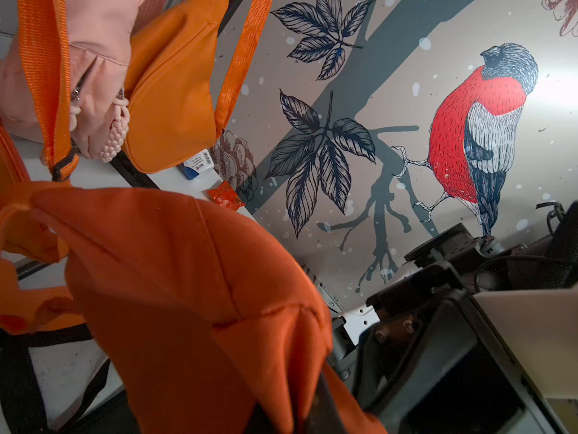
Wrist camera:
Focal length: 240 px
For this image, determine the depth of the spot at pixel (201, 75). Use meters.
The camera is 0.351 m from the spot at pixel (201, 75).
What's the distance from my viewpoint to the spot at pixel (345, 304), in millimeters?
The depth is 768 mm.
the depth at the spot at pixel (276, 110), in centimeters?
Approximately 62.1 cm.
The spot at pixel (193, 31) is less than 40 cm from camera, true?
Yes.
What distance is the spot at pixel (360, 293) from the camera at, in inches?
Looks like 29.0 in.
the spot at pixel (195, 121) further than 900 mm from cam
No.
